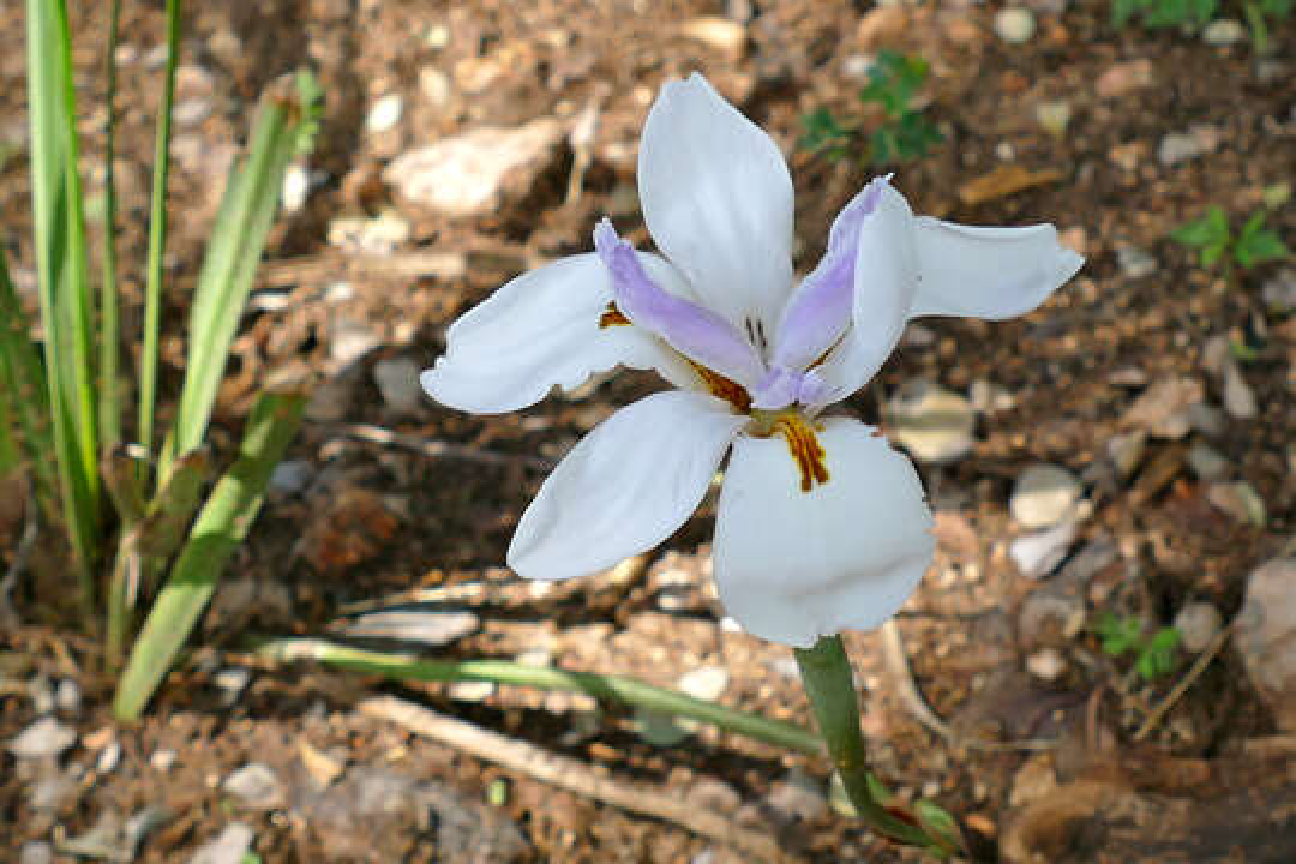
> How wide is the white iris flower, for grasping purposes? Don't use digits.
seven centimetres
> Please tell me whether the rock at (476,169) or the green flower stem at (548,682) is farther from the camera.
the rock
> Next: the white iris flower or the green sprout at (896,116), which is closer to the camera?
the white iris flower
